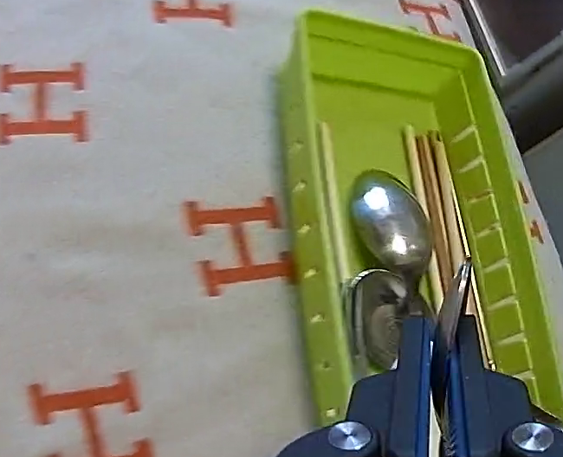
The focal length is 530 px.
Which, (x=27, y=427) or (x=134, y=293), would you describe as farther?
(x=134, y=293)

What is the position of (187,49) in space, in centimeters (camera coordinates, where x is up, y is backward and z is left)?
(9.4, -27.4, 5.4)

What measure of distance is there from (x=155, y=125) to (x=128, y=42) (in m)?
0.051

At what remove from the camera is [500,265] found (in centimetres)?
26.5

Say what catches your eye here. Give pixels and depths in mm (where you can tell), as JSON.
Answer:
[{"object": "metal spoon", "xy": [456, 304]}, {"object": "green utensil tray", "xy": [301, 165], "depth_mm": 242}]

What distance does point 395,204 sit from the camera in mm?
267

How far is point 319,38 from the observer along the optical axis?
0.881 ft

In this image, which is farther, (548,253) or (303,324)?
(548,253)

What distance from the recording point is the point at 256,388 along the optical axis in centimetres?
22.8

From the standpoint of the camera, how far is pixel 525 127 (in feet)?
2.471

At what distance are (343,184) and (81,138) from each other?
135 mm

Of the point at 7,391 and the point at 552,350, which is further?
the point at 552,350

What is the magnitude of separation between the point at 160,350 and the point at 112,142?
97 millimetres

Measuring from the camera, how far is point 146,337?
0.220 meters

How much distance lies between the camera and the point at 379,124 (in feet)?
0.985

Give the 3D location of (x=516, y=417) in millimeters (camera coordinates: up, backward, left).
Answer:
(-32, -77, -37)

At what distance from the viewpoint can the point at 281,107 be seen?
28.2cm

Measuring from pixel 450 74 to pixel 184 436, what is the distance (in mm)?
249
